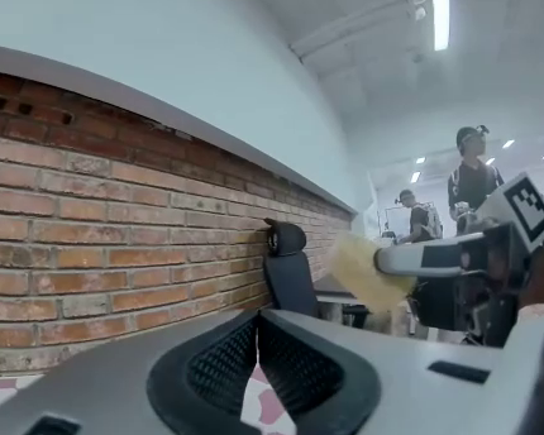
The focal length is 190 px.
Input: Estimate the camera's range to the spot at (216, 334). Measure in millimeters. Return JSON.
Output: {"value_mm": 76}
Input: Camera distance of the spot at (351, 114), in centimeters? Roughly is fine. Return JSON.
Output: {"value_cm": 293}
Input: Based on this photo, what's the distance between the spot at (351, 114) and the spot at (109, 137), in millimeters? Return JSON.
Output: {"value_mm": 3462}
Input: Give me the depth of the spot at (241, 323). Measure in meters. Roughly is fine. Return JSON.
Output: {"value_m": 0.09}
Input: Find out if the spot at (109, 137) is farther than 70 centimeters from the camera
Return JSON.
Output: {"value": false}
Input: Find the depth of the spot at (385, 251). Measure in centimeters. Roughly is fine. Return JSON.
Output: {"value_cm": 17}
